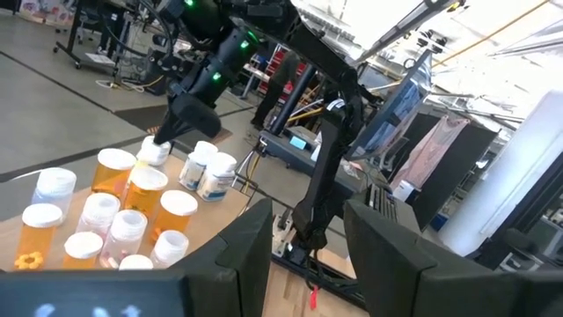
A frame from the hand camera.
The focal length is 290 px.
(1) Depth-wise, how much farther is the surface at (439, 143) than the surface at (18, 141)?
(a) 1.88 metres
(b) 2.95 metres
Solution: a
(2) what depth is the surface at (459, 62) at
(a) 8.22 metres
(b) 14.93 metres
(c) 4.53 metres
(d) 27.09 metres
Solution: c
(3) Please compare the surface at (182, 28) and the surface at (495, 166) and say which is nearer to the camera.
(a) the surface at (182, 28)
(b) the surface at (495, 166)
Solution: a
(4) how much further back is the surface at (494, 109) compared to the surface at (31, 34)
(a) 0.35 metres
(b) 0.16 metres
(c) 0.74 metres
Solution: c
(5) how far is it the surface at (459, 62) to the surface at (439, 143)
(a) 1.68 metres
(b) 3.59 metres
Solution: a
